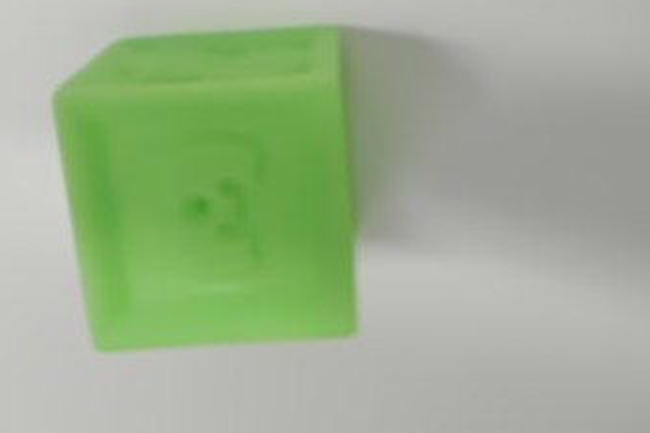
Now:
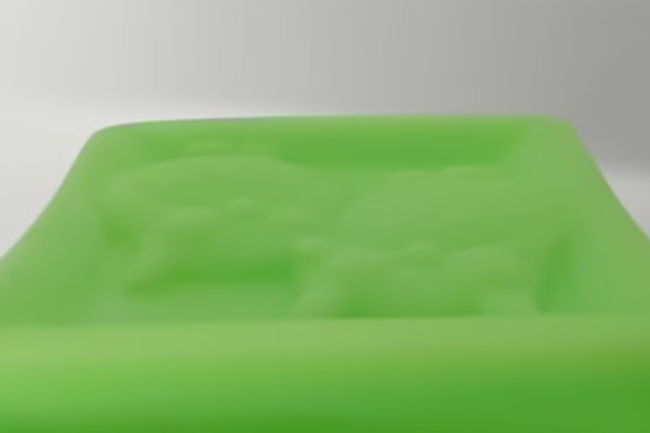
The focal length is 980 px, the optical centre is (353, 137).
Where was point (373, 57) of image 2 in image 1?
out of view
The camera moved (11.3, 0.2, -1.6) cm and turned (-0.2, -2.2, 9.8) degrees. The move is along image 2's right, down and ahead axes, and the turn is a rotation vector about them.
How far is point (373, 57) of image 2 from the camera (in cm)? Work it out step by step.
In image 1: out of view, so can't triangulate
Depth by eye: about 25.1 cm
